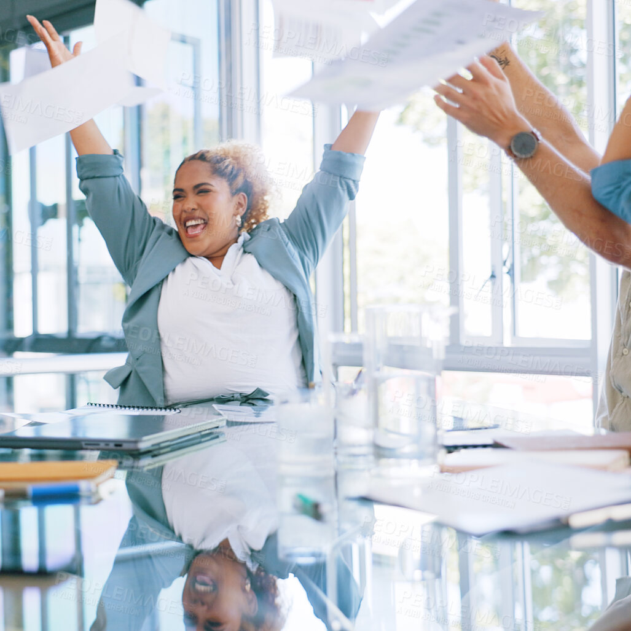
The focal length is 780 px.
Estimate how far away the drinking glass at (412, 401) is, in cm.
97.7
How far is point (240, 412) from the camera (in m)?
1.666
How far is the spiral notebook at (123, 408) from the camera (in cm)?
164.3
